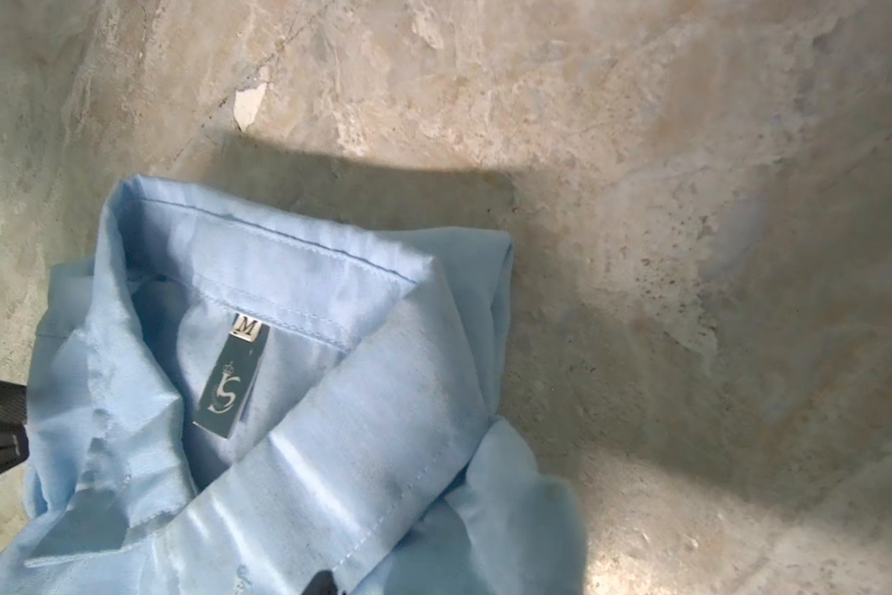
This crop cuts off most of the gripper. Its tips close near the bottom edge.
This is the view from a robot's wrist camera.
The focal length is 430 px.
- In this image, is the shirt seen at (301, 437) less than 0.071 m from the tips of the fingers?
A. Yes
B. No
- A. Yes
